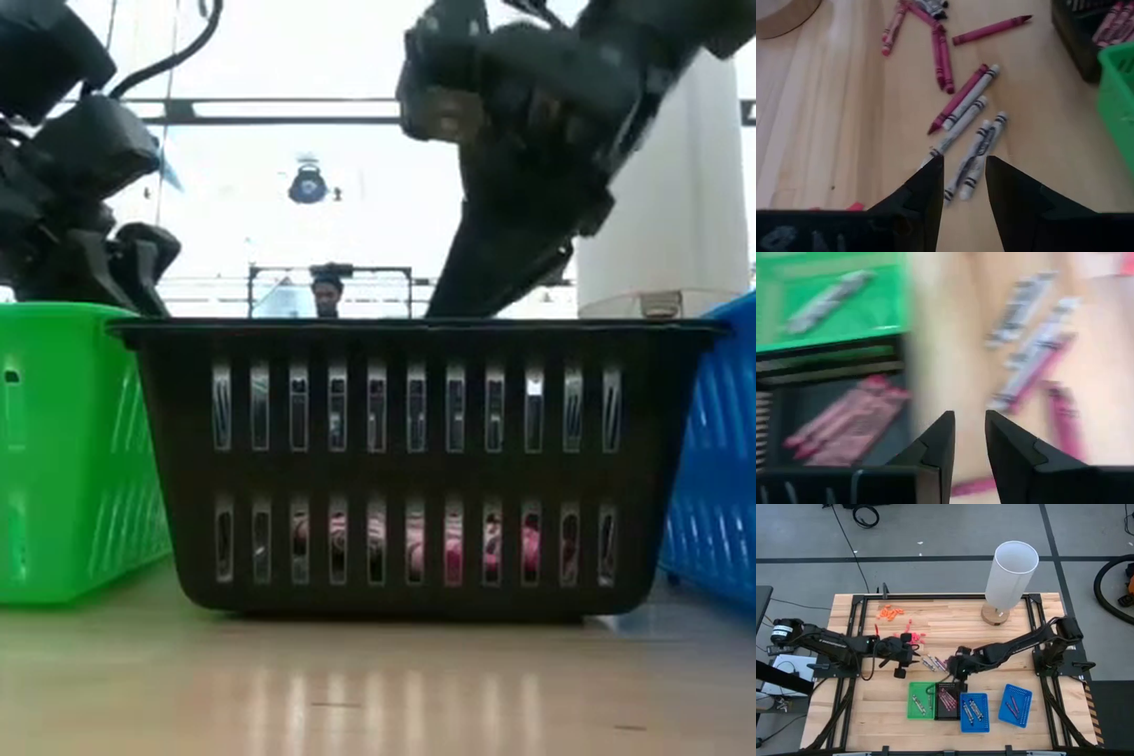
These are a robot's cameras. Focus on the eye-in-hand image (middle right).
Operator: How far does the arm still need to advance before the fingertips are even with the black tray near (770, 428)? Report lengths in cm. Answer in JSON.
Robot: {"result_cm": 6.9}
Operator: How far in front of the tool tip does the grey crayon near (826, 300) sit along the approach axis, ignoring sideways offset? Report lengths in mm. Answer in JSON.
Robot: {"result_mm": 133}
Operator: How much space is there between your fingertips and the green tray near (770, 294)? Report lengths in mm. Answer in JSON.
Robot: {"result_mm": 231}
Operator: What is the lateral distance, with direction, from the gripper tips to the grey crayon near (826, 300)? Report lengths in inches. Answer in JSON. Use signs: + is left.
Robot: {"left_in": 5.1}
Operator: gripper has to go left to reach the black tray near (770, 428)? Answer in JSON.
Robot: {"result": true}
